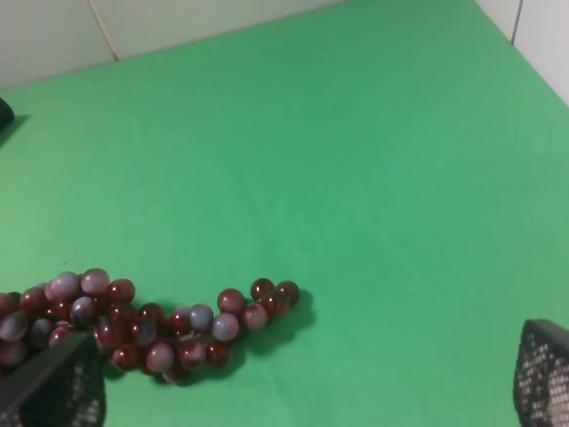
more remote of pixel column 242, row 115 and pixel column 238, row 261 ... Pixel column 242, row 115
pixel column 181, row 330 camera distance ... 14.5 inches
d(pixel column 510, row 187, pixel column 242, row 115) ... 10.2 inches
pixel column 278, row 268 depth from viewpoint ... 16.1 inches
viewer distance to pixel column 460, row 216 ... 16.1 inches
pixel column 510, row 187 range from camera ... 16.6 inches
